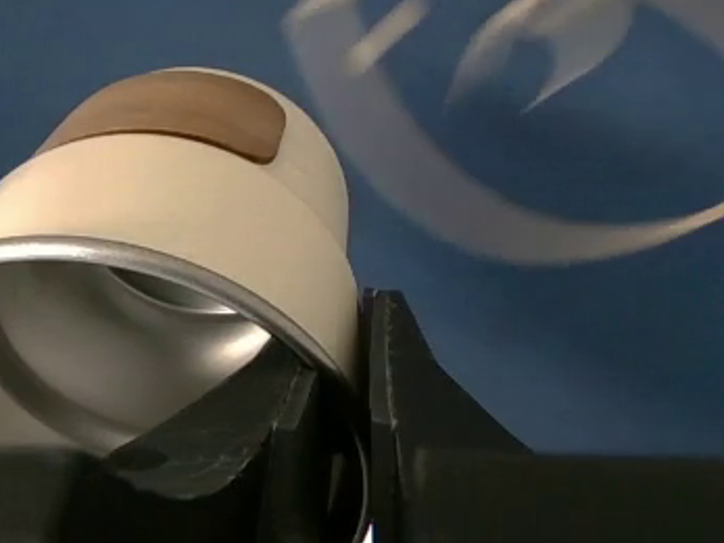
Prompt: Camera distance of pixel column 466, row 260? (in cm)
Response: 29.7cm

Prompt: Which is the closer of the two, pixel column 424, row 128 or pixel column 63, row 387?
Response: pixel column 63, row 387

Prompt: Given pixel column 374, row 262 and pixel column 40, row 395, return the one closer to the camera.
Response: pixel column 40, row 395

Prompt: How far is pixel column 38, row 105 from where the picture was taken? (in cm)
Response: 32.1cm

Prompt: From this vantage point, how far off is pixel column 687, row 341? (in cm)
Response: 28.5cm

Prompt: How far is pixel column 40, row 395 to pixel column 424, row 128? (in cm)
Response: 17.3cm

